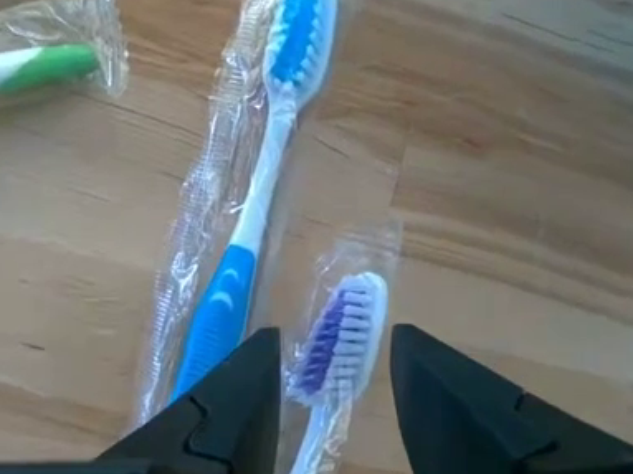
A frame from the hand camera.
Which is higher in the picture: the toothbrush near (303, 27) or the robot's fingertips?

the toothbrush near (303, 27)

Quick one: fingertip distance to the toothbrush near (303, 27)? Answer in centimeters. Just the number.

6.8

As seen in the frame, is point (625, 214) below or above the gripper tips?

above

